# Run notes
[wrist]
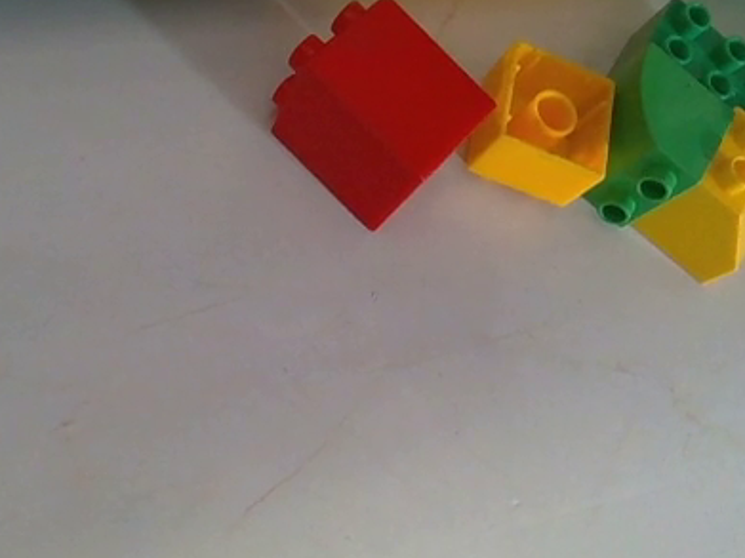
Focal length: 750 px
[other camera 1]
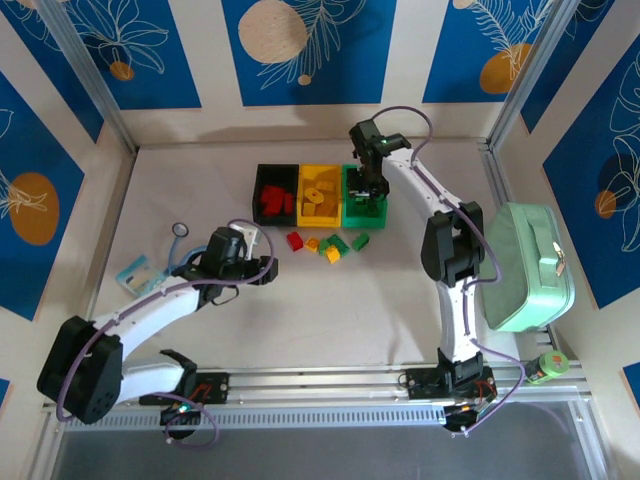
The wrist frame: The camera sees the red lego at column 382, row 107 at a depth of 6.7 in.
